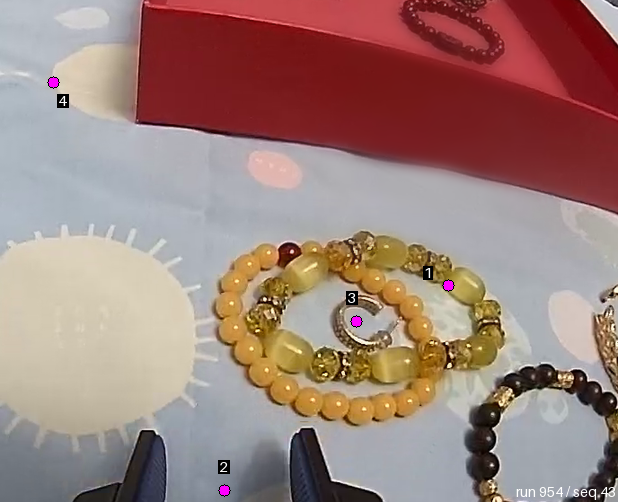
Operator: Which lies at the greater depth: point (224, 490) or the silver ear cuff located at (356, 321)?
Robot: the silver ear cuff located at (356, 321)
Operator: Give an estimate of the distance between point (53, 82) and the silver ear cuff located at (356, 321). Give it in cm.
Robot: around 14.3 cm
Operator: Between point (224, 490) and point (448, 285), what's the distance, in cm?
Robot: around 10.1 cm
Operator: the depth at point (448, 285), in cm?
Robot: around 18.3 cm
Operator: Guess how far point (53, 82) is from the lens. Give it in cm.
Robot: around 19.0 cm
